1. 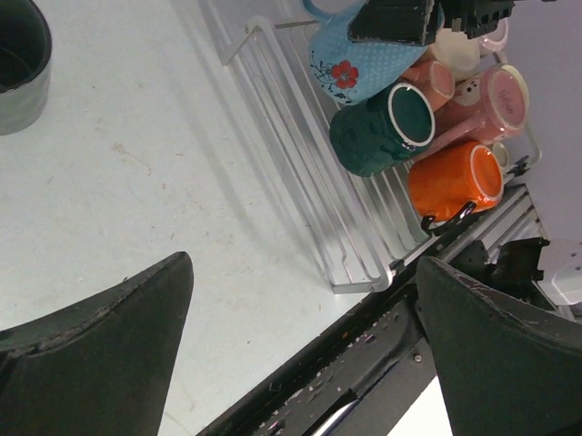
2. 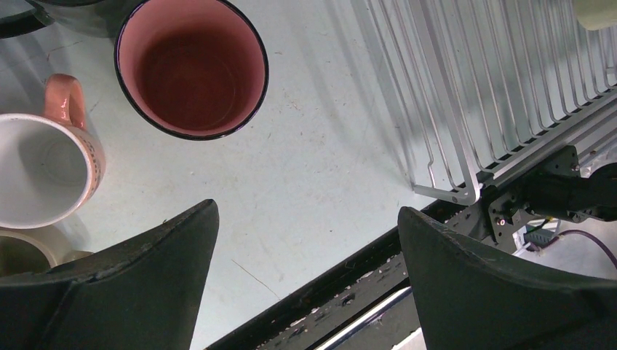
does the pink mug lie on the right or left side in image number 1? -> Right.
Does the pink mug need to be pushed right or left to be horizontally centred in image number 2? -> Right.
